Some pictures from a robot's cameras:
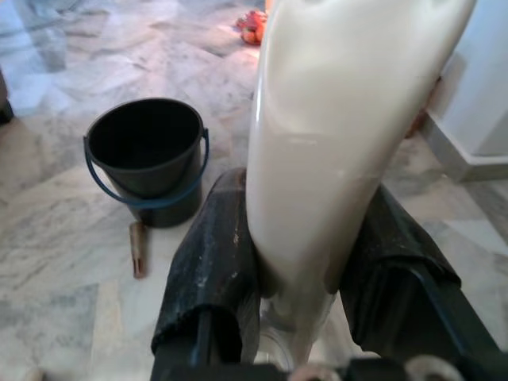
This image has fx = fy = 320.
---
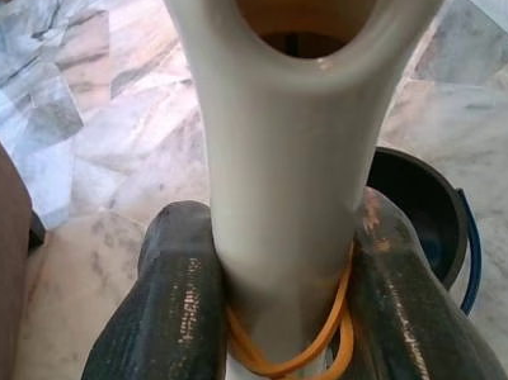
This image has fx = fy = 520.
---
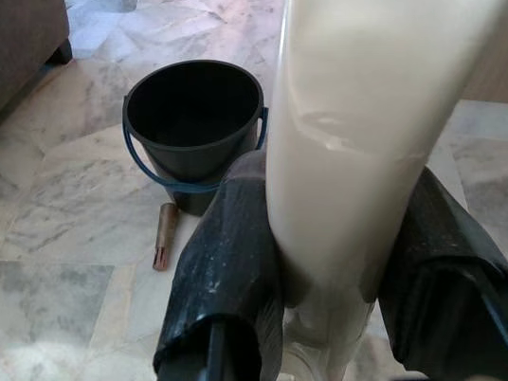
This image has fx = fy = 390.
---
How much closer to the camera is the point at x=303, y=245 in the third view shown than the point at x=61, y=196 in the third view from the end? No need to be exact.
94 cm
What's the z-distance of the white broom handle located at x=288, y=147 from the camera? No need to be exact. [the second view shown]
6 cm
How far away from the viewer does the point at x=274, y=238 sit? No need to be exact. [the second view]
7 cm
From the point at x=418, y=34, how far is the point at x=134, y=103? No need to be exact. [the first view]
89 cm
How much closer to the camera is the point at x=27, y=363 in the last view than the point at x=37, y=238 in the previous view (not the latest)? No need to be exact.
41 cm
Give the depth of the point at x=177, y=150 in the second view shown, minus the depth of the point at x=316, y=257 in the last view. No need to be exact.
120 cm
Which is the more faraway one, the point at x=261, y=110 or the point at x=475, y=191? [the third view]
the point at x=475, y=191
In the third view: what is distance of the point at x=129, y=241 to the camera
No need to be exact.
91 cm
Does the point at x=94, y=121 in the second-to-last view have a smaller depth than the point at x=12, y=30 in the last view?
no
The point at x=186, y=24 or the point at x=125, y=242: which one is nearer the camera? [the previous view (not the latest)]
the point at x=186, y=24
